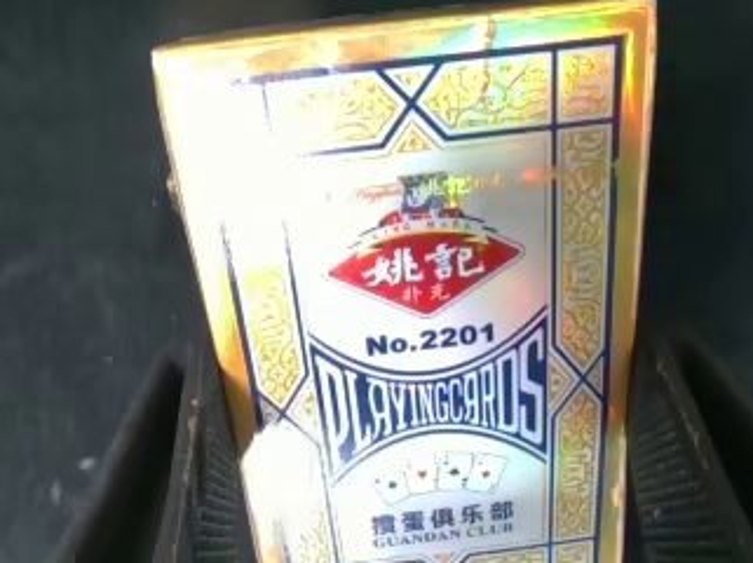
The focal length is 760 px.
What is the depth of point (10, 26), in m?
0.118
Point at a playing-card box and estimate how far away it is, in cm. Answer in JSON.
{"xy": [423, 322], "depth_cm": 10.2}
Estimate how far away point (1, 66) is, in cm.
12.1
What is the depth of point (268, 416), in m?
0.107
